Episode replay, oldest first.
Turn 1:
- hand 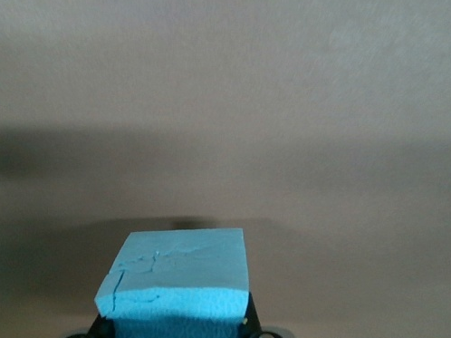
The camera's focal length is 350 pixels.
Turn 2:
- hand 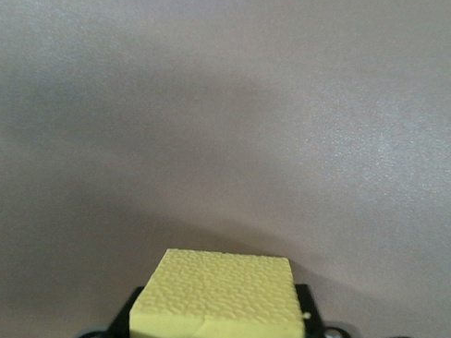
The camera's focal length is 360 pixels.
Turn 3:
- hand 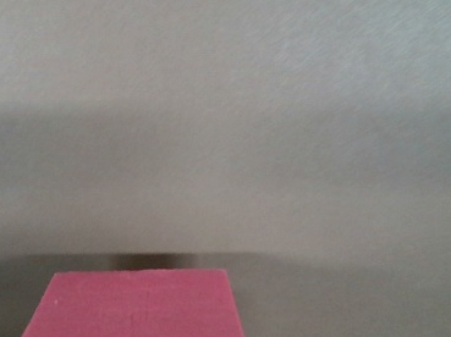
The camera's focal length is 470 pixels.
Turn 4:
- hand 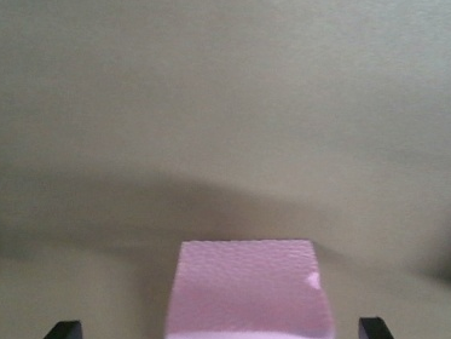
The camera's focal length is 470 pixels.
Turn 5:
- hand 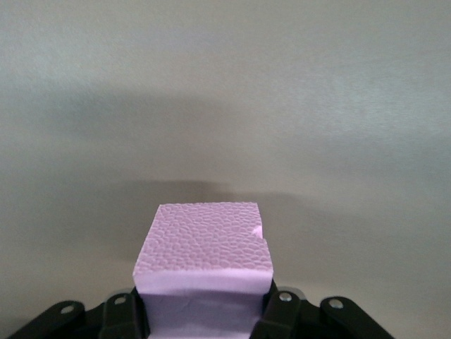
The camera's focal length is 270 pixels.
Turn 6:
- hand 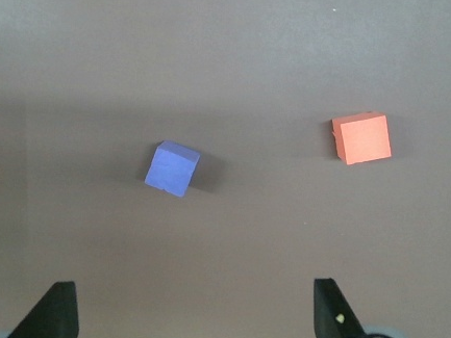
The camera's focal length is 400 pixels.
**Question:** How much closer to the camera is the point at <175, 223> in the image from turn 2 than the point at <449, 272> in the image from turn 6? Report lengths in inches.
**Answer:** 18.9 inches.

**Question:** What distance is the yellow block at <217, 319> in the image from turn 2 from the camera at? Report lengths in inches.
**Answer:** 4.6 inches.

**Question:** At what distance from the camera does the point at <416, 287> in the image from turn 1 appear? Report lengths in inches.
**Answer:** 9.3 inches.

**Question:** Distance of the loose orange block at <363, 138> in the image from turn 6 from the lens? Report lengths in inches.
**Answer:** 21.7 inches.

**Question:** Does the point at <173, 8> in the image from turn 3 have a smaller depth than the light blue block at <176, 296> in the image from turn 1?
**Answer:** Nope.

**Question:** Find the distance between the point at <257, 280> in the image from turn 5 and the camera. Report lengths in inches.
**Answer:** 4.5 inches.

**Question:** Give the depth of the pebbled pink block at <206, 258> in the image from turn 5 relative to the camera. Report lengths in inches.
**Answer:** 4.7 inches.

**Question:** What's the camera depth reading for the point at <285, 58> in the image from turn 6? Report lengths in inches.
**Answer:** 23.1 inches.

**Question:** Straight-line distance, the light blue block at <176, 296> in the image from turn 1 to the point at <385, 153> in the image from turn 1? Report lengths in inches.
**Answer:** 6.2 inches.

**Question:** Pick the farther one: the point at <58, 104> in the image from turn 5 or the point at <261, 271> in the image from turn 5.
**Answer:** The point at <58, 104> in the image from turn 5.

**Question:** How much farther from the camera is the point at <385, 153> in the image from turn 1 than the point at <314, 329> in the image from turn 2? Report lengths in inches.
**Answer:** 3.9 inches.

